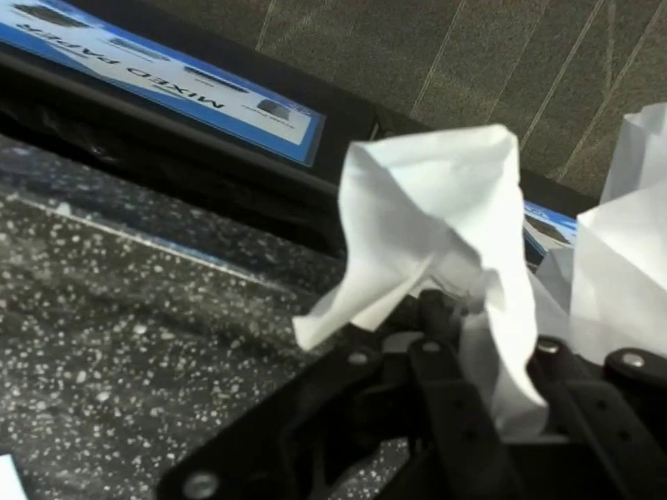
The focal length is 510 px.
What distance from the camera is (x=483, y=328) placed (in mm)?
127

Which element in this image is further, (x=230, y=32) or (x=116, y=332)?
(x=230, y=32)

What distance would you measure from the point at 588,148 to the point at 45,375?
3.447 feet

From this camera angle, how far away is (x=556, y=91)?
3.140 ft

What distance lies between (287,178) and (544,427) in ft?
0.832

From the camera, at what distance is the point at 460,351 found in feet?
0.429

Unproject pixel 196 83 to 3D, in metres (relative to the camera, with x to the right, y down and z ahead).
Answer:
(-0.112, -0.138, 0.433)

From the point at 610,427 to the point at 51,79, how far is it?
343 mm

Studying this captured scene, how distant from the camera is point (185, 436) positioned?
191mm

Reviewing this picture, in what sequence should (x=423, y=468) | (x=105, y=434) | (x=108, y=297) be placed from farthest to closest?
(x=105, y=434), (x=108, y=297), (x=423, y=468)

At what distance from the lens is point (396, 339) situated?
0.156m

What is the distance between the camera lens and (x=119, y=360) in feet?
0.584

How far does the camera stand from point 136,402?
7.28 inches

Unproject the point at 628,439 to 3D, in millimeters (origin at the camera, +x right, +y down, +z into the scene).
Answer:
(50, 32, 83)

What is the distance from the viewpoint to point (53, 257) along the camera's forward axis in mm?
163

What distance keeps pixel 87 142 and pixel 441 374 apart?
0.320 m

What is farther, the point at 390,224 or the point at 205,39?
the point at 205,39
